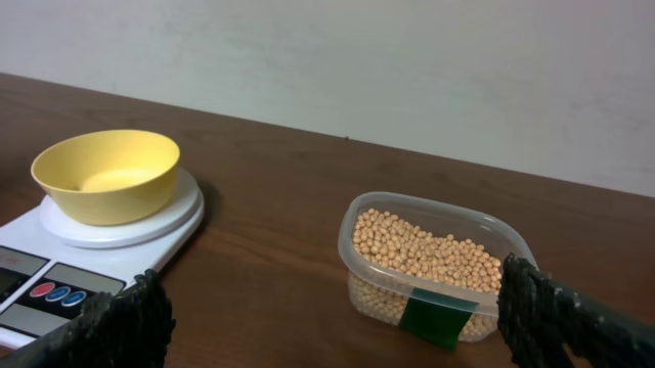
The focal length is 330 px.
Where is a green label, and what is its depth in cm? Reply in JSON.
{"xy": [433, 321], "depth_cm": 25.7}
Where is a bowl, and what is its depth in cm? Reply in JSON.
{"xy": [105, 173], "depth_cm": 34.3}
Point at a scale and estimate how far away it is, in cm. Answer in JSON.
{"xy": [69, 260], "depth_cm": 27.8}
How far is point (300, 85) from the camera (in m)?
0.582
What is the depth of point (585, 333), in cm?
6.4
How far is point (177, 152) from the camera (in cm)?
32.4
